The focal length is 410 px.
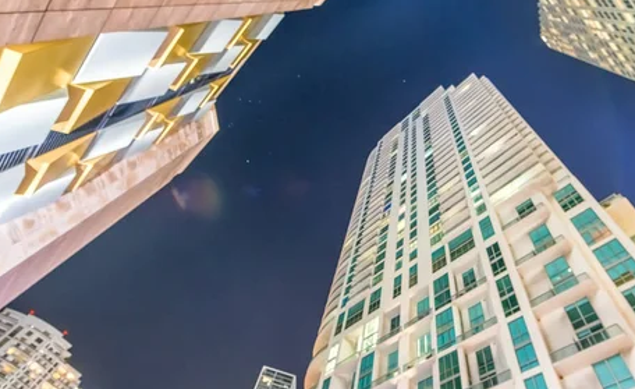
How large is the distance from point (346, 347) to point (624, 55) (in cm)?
7058

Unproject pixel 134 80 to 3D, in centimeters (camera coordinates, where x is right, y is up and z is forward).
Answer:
(-491, 311, 1177)

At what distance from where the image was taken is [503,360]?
22.9 m

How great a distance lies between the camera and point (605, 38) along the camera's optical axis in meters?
69.0

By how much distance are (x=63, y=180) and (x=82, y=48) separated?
6441mm

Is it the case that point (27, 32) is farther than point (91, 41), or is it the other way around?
point (91, 41)

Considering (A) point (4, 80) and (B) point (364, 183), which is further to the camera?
(B) point (364, 183)

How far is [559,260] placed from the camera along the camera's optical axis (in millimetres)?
26916

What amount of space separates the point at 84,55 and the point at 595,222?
31.3m

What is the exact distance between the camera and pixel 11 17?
5915mm

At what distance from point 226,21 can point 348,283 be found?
1414 inches

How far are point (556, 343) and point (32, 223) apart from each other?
2467cm

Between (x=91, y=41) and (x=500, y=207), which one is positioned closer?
(x=91, y=41)

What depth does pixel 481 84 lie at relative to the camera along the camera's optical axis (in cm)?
7495

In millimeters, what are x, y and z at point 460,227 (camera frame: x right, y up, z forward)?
(12943, -3028, 36265)

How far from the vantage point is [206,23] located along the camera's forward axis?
1357 centimetres

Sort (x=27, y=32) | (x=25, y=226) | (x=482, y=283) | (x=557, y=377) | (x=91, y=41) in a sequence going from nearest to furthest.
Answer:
(x=27, y=32) → (x=91, y=41) → (x=25, y=226) → (x=557, y=377) → (x=482, y=283)

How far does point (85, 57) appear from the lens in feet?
28.7

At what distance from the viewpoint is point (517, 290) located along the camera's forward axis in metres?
25.7

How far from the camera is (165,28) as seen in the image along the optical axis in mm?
10789

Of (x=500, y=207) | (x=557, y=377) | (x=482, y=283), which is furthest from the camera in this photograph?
(x=500, y=207)

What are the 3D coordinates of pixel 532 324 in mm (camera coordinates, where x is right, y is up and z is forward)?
(12421, -7466, 22840)

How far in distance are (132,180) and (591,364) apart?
24.1 m
